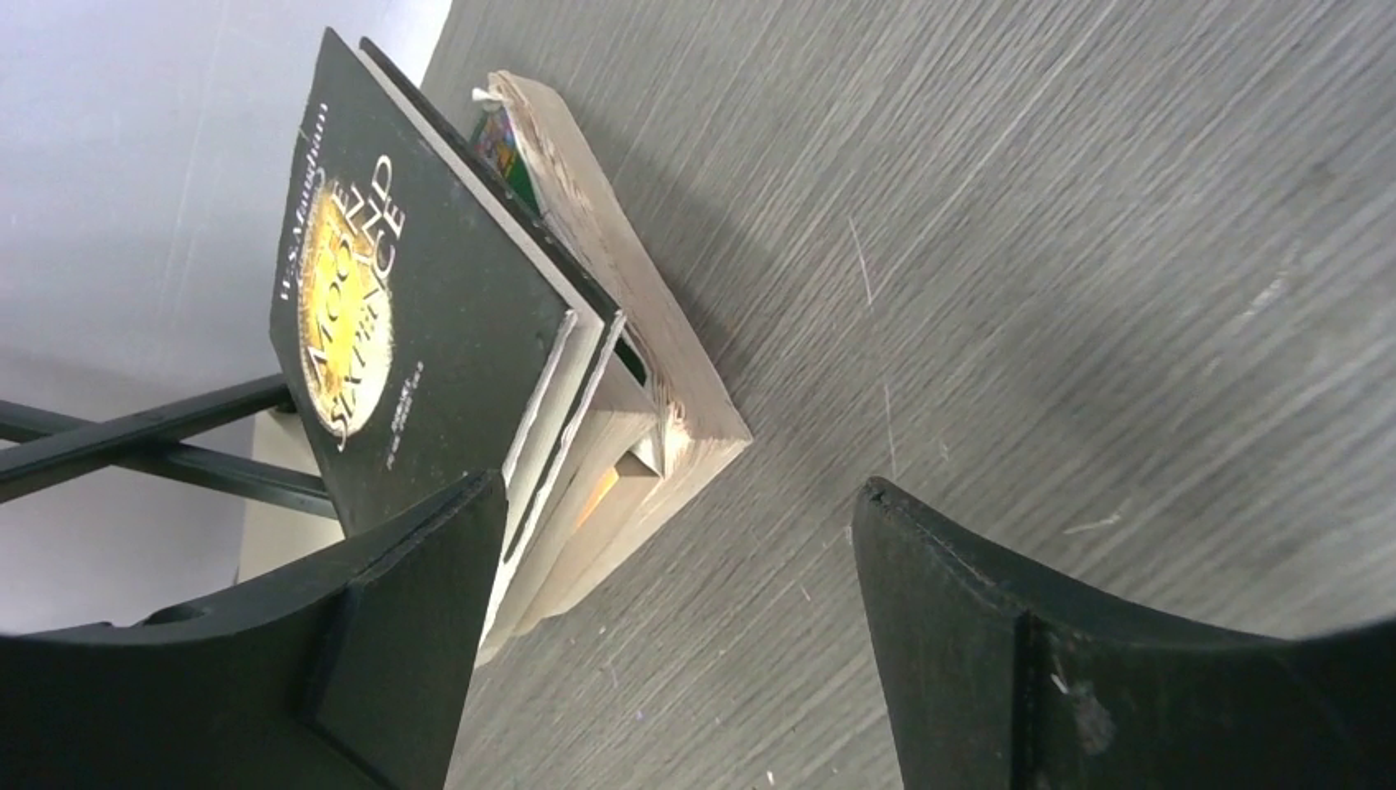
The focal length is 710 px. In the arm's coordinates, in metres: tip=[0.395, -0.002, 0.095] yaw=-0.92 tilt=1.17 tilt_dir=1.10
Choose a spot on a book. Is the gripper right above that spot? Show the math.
Book: at (448, 325)
Where the gripper would land: (874, 485)
Error right in the image ≈ -0.085 m
Error up in the image ≈ 0.046 m
Image right, in the arm's axes = (cos(yaw), sin(yaw)) = (cos(-0.92), sin(-0.92)) = (0.606, -0.796)
Image up, in the arm's axes = (-sin(yaw), cos(yaw)) = (0.796, 0.606)
Move = error right * image right + error up * image up = -0.085 * (0.606, -0.796) + 0.046 * (0.796, 0.606) = (-0.015, 0.096) m
New position = tip + move = (0.395, -0.002) + (-0.015, 0.096) = (0.380, 0.094) m
Length of the move = sqrt((-0.015)^2 + 0.096^2) = 0.097 m
Lined up (within 0.02 m)? 0.097 >= 0.02, so no
